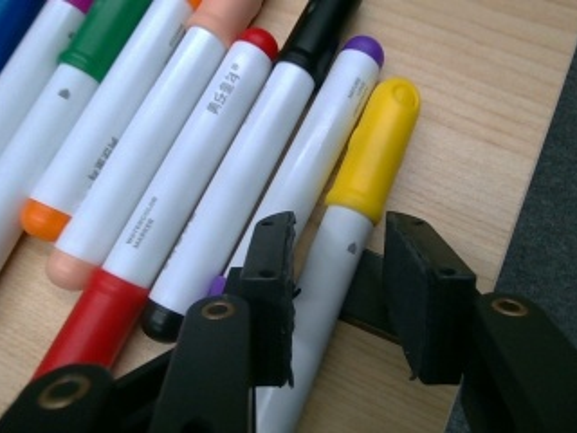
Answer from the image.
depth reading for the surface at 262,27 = 6in
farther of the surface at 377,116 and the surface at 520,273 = the surface at 520,273
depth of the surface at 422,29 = 6in
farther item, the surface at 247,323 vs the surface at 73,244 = the surface at 73,244
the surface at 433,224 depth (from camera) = 5in
